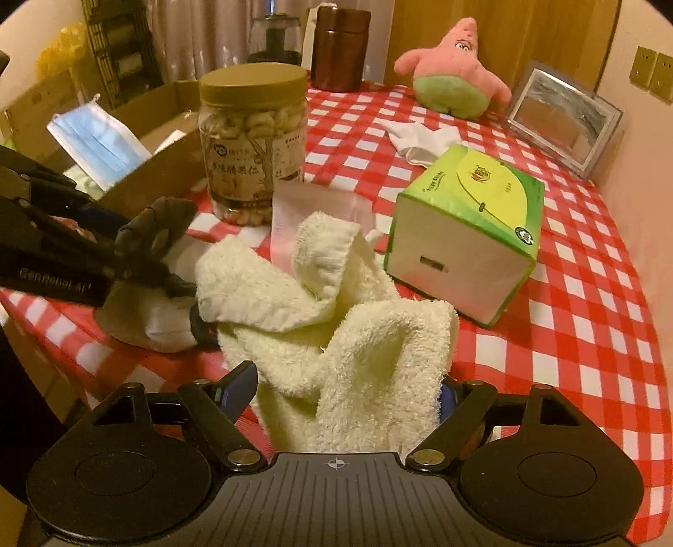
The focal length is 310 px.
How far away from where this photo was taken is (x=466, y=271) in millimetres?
194

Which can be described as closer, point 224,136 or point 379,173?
point 224,136

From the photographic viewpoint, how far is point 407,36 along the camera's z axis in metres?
0.51

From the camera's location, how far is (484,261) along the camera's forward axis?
0.589ft

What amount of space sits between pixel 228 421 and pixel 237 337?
0.388 feet

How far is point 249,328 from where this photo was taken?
0.586ft

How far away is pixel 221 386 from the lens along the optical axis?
0.09m

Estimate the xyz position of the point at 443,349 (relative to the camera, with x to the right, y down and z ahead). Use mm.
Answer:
(45, 24, 122)

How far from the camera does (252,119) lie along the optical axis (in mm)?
205

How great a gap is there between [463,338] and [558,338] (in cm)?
9.7

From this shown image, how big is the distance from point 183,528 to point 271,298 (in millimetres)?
145

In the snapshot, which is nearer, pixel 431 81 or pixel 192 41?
pixel 431 81

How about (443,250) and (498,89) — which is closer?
(443,250)

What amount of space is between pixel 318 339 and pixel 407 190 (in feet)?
0.34

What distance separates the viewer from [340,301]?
15.7 centimetres

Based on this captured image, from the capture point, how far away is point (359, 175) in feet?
1.09

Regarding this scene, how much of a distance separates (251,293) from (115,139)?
0.33 meters

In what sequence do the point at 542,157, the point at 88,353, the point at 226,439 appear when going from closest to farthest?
1. the point at 226,439
2. the point at 88,353
3. the point at 542,157

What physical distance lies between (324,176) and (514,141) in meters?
0.41

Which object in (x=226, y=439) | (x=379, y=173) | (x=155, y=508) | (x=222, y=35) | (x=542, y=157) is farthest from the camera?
(x=222, y=35)

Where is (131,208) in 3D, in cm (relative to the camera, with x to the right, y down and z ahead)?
(-18.3, -7.3, 23.6)

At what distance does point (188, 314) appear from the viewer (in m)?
0.20

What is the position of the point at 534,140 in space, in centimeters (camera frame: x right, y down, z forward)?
(38.8, -28.8, 46.4)
